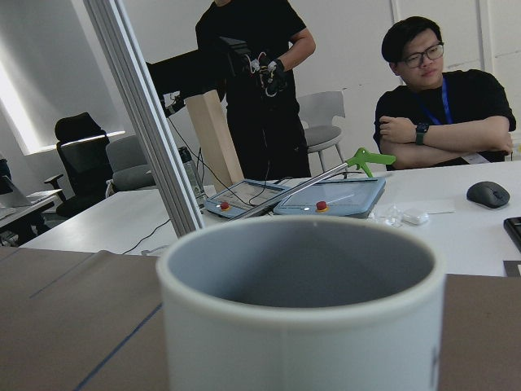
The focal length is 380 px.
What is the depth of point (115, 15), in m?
0.611
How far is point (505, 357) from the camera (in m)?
0.416
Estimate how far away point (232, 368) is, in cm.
9.2
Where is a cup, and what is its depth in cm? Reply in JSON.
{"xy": [264, 273], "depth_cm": 16.0}
